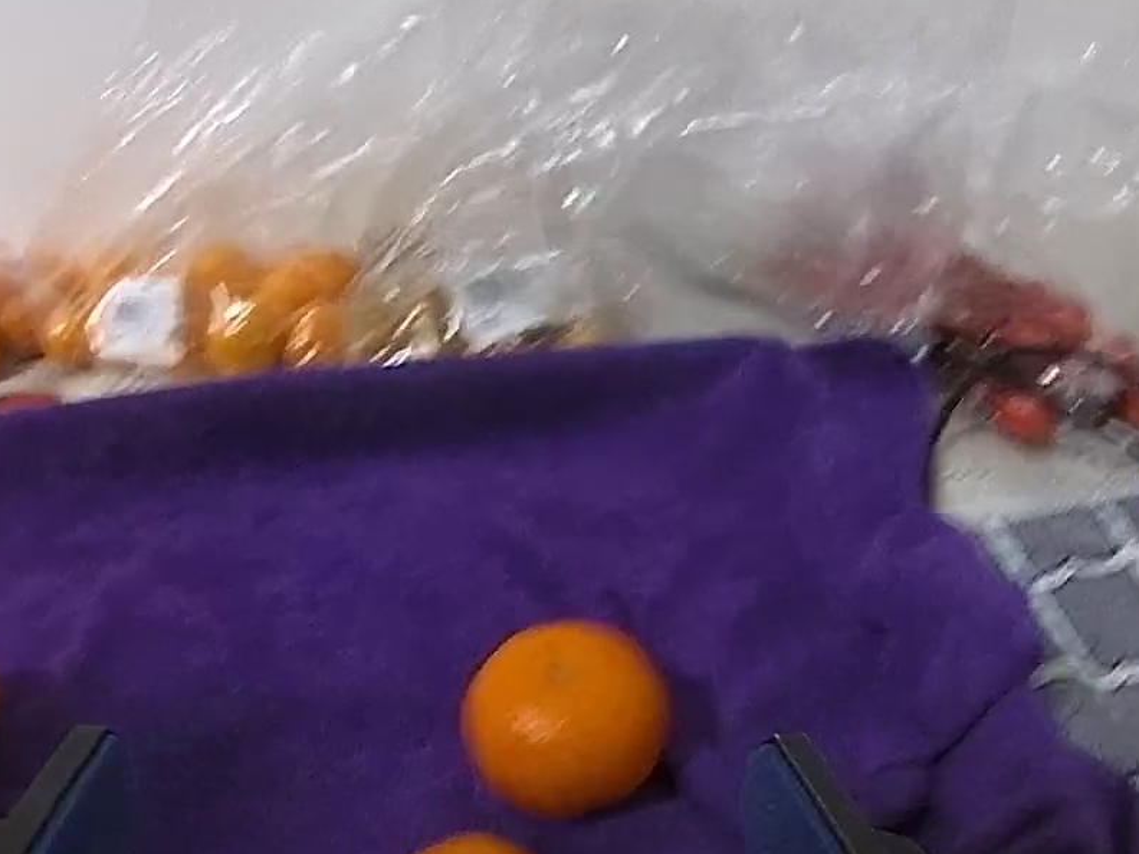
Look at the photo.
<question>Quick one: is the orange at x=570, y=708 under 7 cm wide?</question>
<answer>yes</answer>
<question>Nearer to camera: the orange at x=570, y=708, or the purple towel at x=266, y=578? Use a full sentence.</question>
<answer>Between the orange at x=570, y=708 and the purple towel at x=266, y=578, the one closer to the camera is the orange.</answer>
